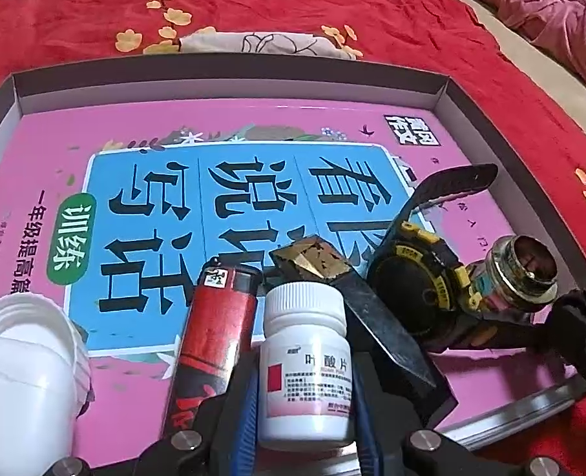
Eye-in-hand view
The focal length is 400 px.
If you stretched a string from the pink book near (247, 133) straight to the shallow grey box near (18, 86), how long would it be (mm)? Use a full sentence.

The real-world distance between the pink book near (247, 133) and the shallow grey box near (18, 86) is approximately 155 millimeters.

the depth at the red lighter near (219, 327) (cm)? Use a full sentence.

Relative to the camera, the red lighter near (219, 327) sits at a depth of 11.8 centimeters.

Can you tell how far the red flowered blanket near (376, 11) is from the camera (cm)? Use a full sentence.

In camera coordinates, the red flowered blanket near (376, 11) has a depth of 42.1 centimeters.

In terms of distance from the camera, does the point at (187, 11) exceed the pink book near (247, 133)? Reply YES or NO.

YES

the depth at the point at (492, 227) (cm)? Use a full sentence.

From where the picture was taken, the point at (492, 227) is about 20.1 centimeters away.

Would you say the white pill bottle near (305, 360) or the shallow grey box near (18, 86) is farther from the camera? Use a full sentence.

Between the white pill bottle near (305, 360) and the shallow grey box near (18, 86), the more distant from the lens is the shallow grey box.

